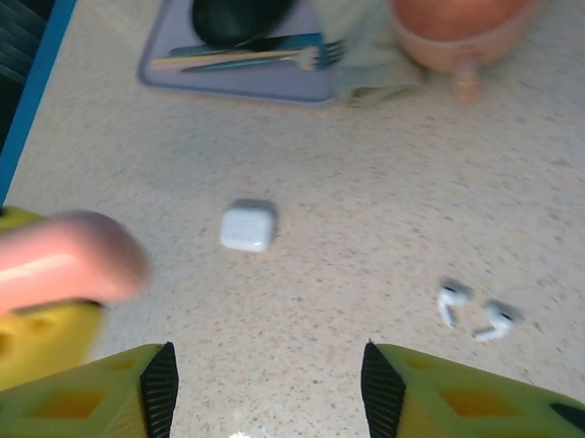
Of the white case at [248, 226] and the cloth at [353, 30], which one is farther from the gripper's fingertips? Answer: the cloth
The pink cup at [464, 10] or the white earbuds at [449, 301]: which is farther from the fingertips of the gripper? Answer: the pink cup
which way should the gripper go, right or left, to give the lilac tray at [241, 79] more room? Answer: right
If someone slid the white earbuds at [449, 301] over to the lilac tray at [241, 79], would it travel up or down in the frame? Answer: up
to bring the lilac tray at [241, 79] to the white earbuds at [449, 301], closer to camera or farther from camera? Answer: closer
